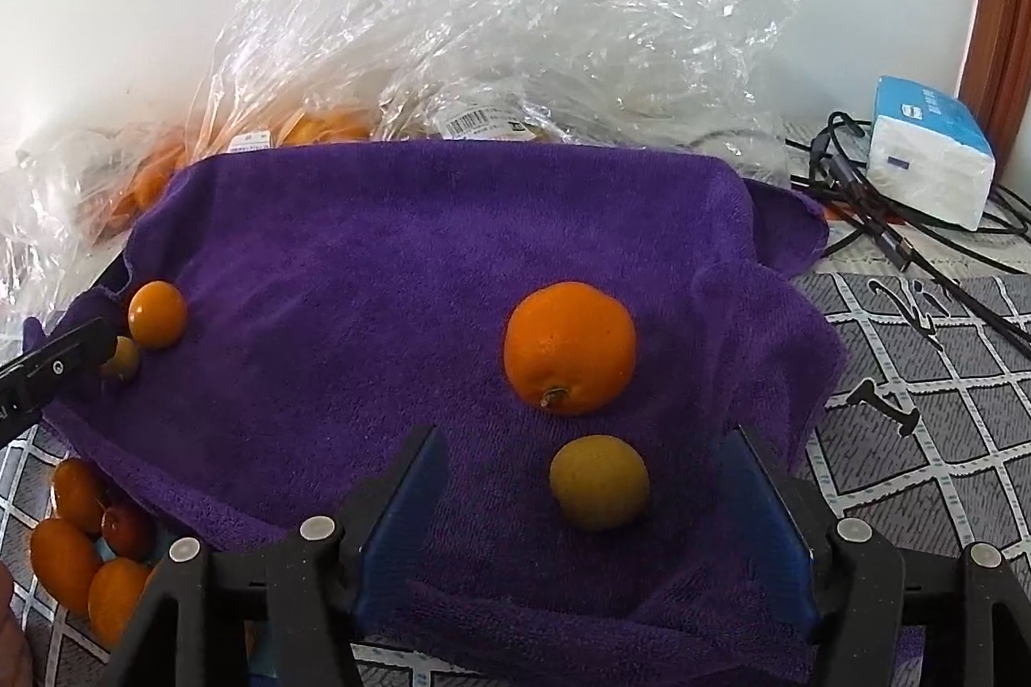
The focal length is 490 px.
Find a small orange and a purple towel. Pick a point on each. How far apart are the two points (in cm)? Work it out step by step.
Small orange: at (569, 335), depth ≈ 13.9 cm
Purple towel: at (353, 285), depth ≈ 20.6 cm
Difference across the image ≈ 10.3 cm
Depth difference = 20.6 − 13.9 = 6.7 cm
Total distance = √(difference across the image² + depth difference²) = √(10.3² + 6.7²) = 12.3 cm
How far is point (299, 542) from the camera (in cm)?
6.5
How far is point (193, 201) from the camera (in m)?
0.230
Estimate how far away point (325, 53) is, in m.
0.283
